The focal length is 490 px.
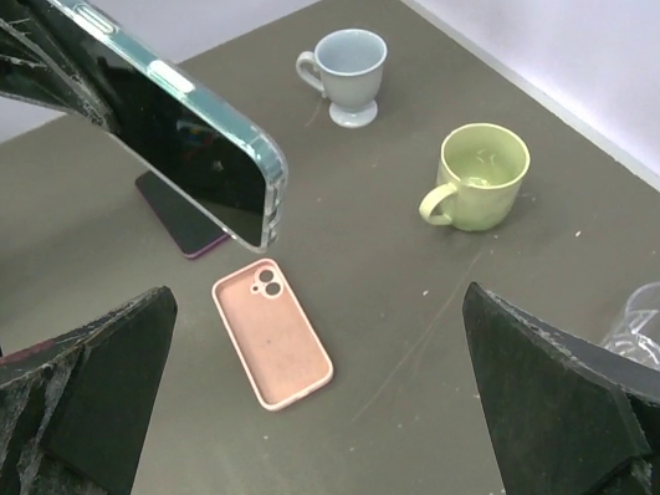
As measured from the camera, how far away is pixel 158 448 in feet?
1.47

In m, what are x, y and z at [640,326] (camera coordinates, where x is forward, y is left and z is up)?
(0.436, -0.280, -0.071)

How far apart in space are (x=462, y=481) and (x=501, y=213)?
0.866 ft

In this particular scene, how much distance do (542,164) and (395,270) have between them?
0.769ft

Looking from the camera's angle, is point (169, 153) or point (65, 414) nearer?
point (65, 414)

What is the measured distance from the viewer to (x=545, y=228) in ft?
1.77

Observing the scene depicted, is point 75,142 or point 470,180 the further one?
point 75,142

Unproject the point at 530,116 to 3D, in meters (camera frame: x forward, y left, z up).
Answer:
(0.631, -0.263, 0.172)

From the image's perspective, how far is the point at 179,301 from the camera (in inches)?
20.63

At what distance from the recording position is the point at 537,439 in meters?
0.10

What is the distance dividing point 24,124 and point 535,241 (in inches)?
29.07

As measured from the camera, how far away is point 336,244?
54.8 cm

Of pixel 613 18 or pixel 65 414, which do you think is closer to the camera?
pixel 65 414

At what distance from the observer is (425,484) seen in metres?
0.42

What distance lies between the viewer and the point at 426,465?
1.393ft

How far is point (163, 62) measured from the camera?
0.17 metres

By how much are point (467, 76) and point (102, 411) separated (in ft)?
2.24

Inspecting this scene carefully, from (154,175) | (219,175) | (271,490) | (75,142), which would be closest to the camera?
(219,175)

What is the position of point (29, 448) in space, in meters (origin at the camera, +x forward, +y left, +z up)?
(0.077, 0.047, -0.032)

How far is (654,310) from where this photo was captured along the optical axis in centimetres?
42.1

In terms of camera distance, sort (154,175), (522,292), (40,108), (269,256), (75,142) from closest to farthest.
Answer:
1. (522,292)
2. (269,256)
3. (154,175)
4. (75,142)
5. (40,108)

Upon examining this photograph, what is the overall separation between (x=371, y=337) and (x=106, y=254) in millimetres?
319

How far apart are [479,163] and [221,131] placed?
424 millimetres
